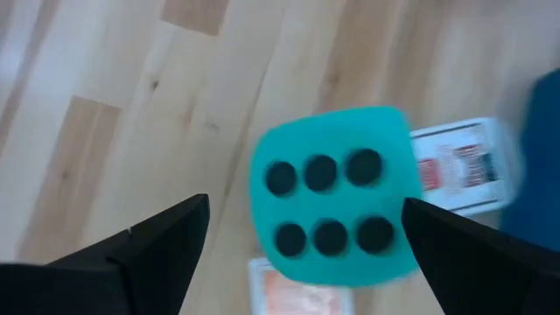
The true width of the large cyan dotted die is 73 millimetres.
